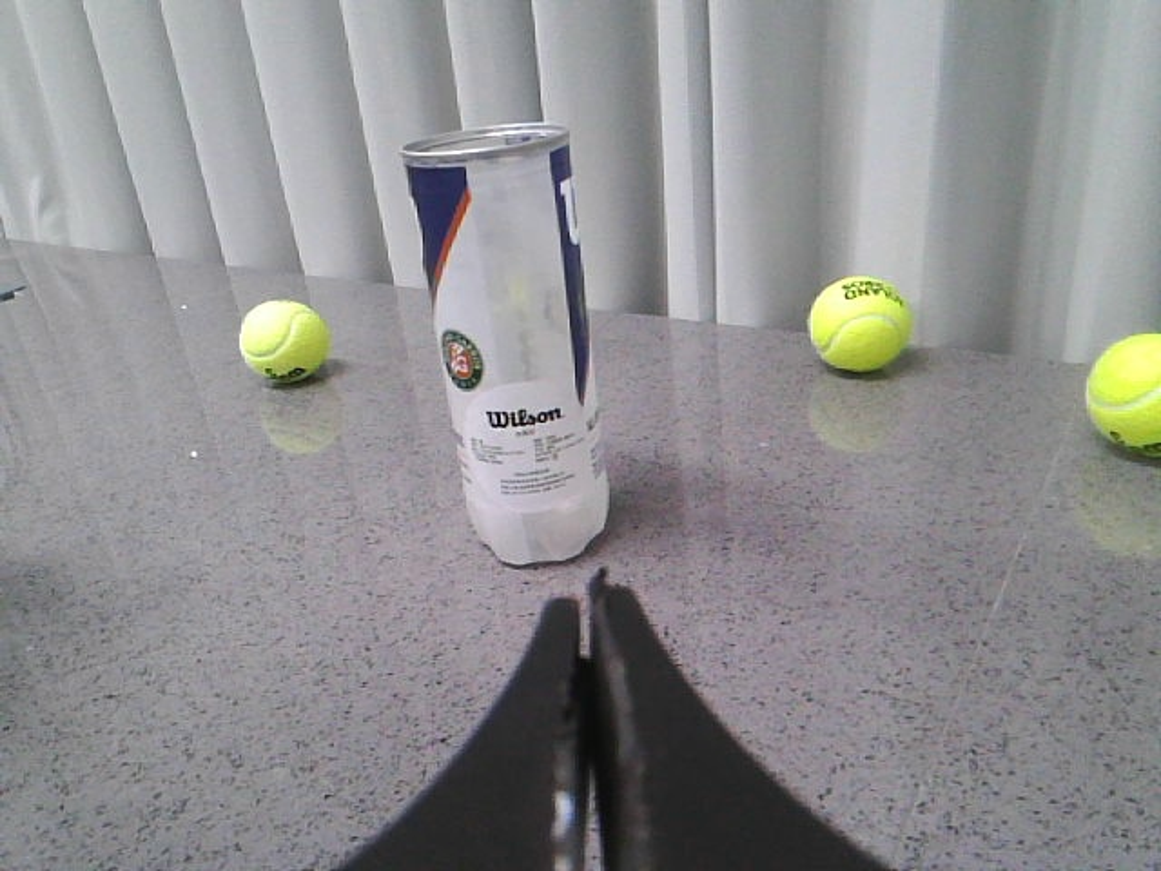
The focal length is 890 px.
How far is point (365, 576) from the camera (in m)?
0.467
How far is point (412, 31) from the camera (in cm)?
83.0
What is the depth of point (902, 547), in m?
0.444
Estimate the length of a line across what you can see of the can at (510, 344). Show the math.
Actual size ~ 7.0 cm
Edges: (439, 354), (589, 335)
Size in the image = sqrt((589 - 439)**2 + (354 - 335)**2) = 151 px
